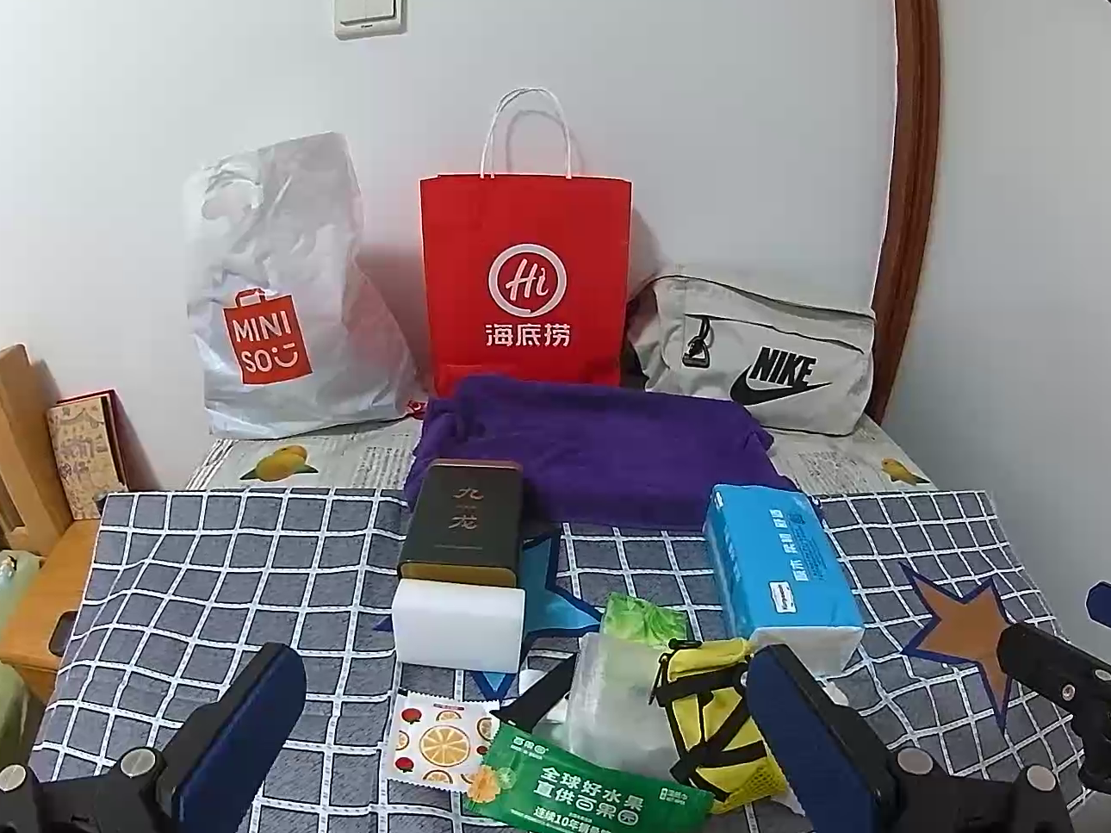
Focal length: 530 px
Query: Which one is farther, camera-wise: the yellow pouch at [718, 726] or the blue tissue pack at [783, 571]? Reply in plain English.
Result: Between the yellow pouch at [718, 726] and the blue tissue pack at [783, 571], the object deeper in the scene is the blue tissue pack.
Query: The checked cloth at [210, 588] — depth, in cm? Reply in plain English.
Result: The distance between the lens and the checked cloth at [210, 588] is 37.6 cm.
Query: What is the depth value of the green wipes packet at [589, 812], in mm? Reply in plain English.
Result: From where the picture was taken, the green wipes packet at [589, 812] is about 244 mm away.
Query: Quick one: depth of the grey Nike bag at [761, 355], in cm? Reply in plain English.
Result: In camera coordinates, the grey Nike bag at [761, 355] has a depth of 57.7 cm.
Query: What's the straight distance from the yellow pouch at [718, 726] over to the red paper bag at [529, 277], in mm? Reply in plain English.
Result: In the real scene, the yellow pouch at [718, 726] and the red paper bag at [529, 277] are separated by 475 mm, point to point.
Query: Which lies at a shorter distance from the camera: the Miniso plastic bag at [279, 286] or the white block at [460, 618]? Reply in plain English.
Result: Of the Miniso plastic bag at [279, 286] and the white block at [460, 618], the lower depth value goes to the white block.
